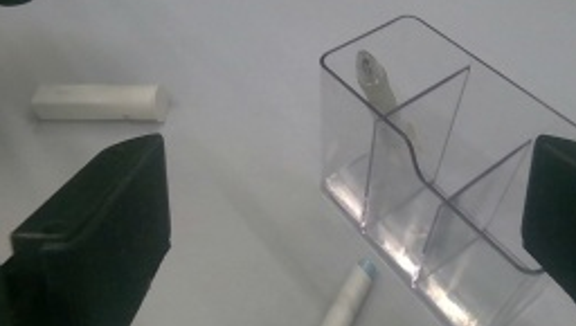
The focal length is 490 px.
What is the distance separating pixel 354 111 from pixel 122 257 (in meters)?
0.16

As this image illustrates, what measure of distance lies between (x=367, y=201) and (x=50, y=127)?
0.759 ft

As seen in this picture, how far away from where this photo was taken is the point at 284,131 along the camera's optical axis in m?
0.34

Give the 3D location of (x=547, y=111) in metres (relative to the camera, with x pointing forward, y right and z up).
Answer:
(0.206, 0.111, 0.022)

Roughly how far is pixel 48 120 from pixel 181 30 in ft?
0.42

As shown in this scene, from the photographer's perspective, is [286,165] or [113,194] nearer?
[113,194]

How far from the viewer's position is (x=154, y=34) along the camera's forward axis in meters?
0.41

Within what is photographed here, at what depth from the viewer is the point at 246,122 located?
13.50 inches

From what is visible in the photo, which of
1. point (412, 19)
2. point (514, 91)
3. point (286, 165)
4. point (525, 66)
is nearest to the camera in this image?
point (514, 91)

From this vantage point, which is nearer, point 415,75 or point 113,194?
point 113,194

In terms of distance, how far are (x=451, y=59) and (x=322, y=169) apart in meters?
0.10

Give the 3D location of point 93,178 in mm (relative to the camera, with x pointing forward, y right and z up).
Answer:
(76, -30, -2)

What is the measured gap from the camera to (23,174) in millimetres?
321

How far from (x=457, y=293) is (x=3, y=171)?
0.29 m

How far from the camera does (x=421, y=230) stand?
222mm

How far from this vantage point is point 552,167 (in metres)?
0.09

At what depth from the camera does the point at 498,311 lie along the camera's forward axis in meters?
0.20

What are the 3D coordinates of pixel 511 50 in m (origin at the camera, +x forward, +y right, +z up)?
(0.380, 0.177, 0.089)

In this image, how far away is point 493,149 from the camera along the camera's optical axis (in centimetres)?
24.2

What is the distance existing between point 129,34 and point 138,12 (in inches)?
1.24

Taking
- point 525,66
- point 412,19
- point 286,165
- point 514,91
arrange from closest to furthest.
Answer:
point 514,91 < point 412,19 < point 286,165 < point 525,66

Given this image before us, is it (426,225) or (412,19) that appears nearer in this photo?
(426,225)

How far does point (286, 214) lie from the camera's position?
0.973ft
